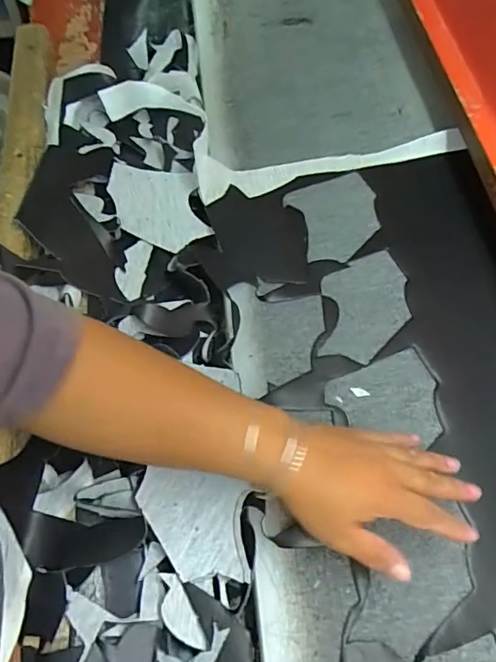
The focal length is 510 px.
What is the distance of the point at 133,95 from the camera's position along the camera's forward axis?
60.5cm

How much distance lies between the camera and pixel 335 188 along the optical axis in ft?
2.003

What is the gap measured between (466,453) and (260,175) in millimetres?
373

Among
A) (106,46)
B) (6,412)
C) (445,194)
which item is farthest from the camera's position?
(106,46)

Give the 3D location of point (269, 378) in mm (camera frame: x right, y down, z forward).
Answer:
(21, 45, 494)

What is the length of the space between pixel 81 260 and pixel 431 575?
43.4 cm

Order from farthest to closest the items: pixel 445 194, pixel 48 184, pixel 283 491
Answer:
pixel 445 194 → pixel 48 184 → pixel 283 491

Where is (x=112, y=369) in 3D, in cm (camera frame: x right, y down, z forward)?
(-9.0, 2.6, 34.2)

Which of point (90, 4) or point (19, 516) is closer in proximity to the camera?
point (19, 516)

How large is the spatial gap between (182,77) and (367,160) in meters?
0.255

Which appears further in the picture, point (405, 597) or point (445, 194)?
point (445, 194)

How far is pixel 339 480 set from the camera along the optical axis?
0.368m

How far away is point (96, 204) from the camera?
57.2cm

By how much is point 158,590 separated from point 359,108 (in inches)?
23.78

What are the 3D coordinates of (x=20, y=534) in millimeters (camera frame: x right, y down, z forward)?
(-185, 165, 418)

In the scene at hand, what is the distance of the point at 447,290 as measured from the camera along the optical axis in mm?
564

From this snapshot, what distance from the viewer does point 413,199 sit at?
621 millimetres

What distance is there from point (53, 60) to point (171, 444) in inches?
20.81

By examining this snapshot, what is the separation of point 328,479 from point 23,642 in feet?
0.854

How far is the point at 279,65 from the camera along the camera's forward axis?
68.8 centimetres

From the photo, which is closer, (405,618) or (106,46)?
(405,618)

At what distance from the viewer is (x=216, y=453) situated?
364 millimetres

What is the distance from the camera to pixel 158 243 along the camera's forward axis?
564mm
